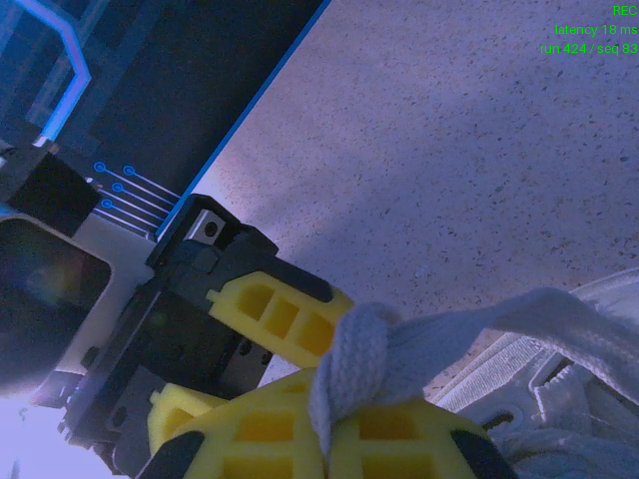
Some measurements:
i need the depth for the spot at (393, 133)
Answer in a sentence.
From the lens, the spot at (393, 133) is about 34 centimetres away.

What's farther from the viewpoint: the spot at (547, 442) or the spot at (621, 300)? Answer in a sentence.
Looking at the spot at (547, 442) and the spot at (621, 300), the one further back is the spot at (621, 300).

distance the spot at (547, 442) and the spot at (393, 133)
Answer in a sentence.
The 3D distance between the spot at (547, 442) and the spot at (393, 133) comes to 27 centimetres.

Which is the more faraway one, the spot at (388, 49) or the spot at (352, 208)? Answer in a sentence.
In this photo, of the spot at (388, 49) and the spot at (352, 208), the more distant one is the spot at (388, 49).

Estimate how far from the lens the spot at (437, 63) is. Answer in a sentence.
In this image, the depth of the spot at (437, 63) is roughly 34 centimetres.

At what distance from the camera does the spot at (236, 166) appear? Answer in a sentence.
From the viewpoint of this photo, the spot at (236, 166) is 56 centimetres away.

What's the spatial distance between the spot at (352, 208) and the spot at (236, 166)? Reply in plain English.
Straight-line distance, the spot at (352, 208) to the spot at (236, 166): 28 centimetres.

